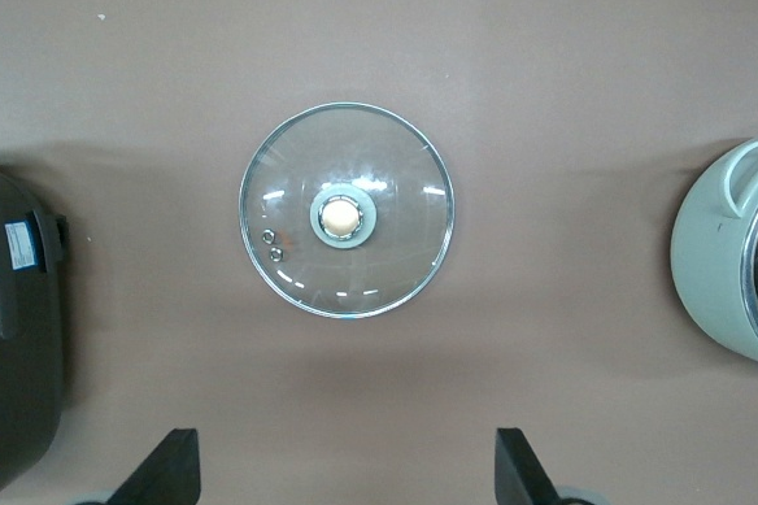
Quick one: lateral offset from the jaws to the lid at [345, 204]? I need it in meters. left 0.025 m
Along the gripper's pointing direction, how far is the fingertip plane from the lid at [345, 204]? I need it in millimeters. about 351 mm
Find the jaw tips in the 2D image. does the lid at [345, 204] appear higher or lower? higher
